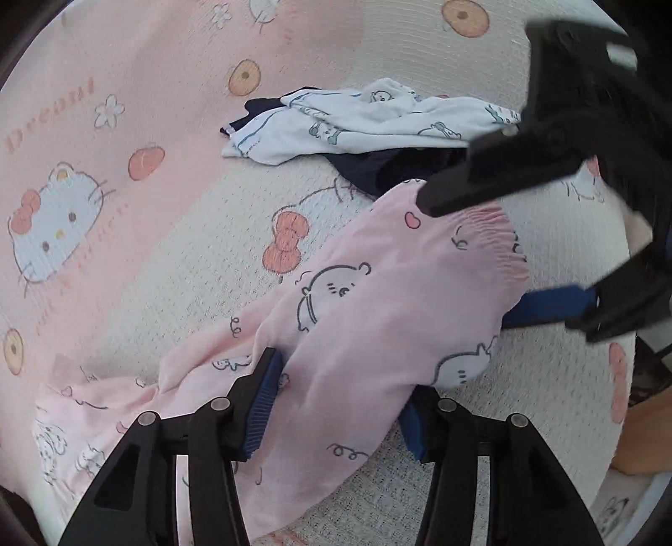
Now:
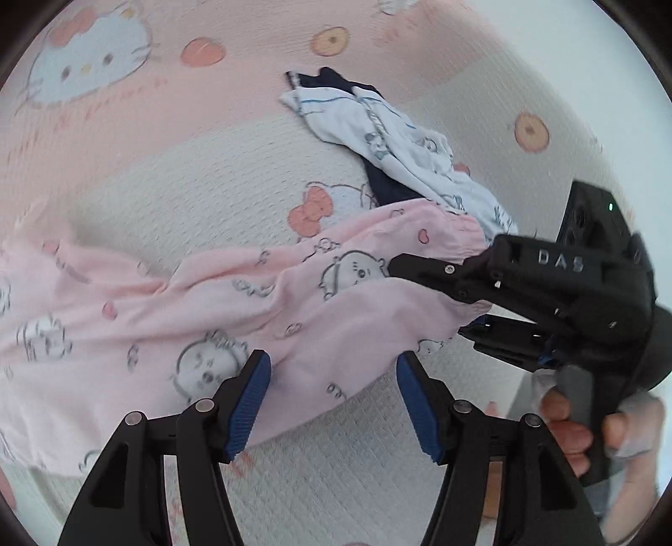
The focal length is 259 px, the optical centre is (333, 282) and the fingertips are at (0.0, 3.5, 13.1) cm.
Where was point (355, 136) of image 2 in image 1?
[301, 140]
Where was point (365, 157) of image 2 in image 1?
[323, 151]
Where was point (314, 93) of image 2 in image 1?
[246, 129]
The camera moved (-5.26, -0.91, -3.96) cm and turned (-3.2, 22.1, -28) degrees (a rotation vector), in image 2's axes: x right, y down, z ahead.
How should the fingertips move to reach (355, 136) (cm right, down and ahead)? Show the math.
In image 1: (301, 140)
Lens distortion: large, but it mostly cancels out here
With the camera's turn undone = (301, 140) rotated by (3.2, -22.1, 28) degrees = (278, 86)
Disparity in x = 278 - 355 = -77 px
Pixels from centre = 278 - 333 = -55 px
Depth = (focal length * move right - pixels from centre * move ahead) / disparity = (259 * (-5.26) - (-55) * (-3.96)) / (-77) = (-1362.34 - 217.8) / (-77) = -1580.14 / (-77) = 20.5 cm
Right of the camera ≈ 1.9 cm
Down from the camera ≈ -13.1 cm
From the fingertips = (right, down, depth) - fingertips = (1.9, -13.1, 20.5) - (0.0, 3.5, 13.1) = (1.9, -16.6, 7.4) cm
Would closing now pinch that exact spot? no
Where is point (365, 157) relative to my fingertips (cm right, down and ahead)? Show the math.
In image 1: (323, 151)
Lens distortion: small
With the camera's turn undone = (323, 151) rotated by (3.2, -22.1, 28) degrees = (293, 113)
Disparity in x = 293 - 365 = -72 px
Pixels from centre = 293 - 333 = -40 px
Depth = (focal length * move right - pixels from centre * move ahead) / disparity = (259 * (-5.26) - (-40) * (-3.96)) / (-72) = (-1362.34 - 158.4) / (-72) = -1520.74 / (-72) = 21.1 cm
Right of the camera ≈ 2.8 cm
Down from the camera ≈ -11.2 cm
From the fingertips = (right, down, depth) - fingertips = (2.8, -11.2, 21.1) - (0.0, 3.5, 13.1) = (2.8, -14.7, 8.0) cm
Would closing now pinch that exact spot? no
